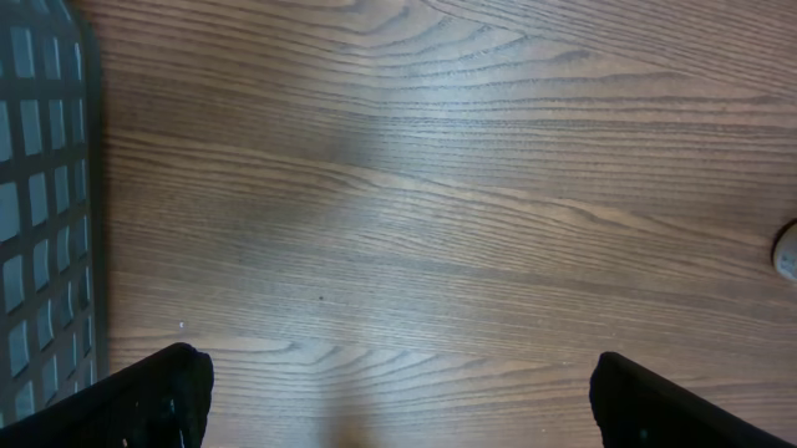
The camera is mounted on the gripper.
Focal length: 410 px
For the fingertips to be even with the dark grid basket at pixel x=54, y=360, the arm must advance 106 millimeters.
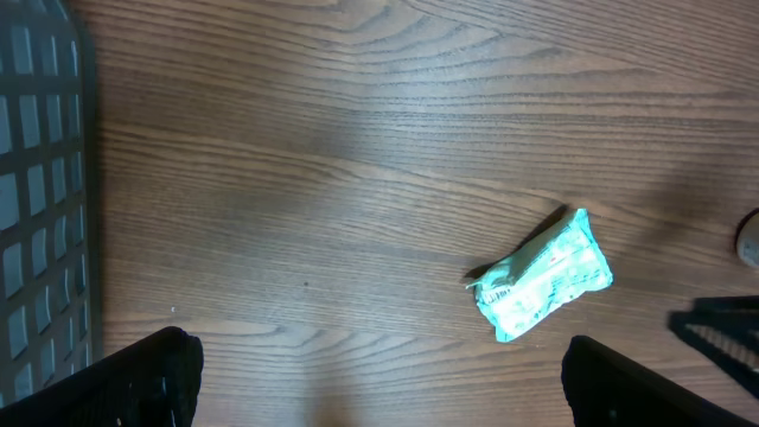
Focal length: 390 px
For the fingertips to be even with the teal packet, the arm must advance 215 millimeters.
